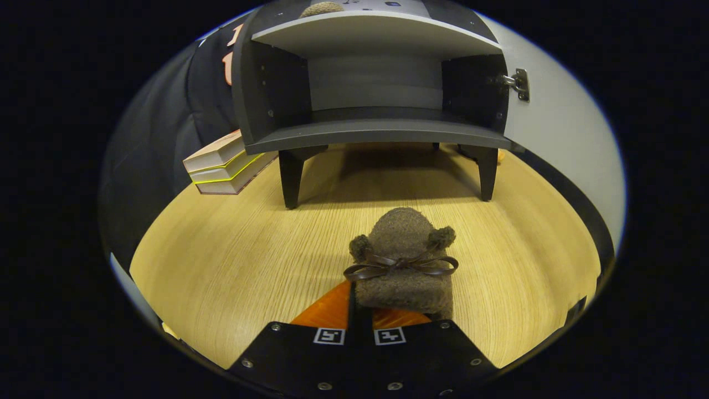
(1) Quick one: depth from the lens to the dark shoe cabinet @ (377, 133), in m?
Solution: 0.179 m
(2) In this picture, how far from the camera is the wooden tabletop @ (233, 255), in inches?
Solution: 7.8 in
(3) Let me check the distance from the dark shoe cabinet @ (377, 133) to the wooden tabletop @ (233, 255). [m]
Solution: 0.256 m
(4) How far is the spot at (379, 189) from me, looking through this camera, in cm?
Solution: 30.2 cm
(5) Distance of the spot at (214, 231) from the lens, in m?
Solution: 0.238 m
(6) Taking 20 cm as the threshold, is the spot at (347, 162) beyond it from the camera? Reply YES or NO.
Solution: YES
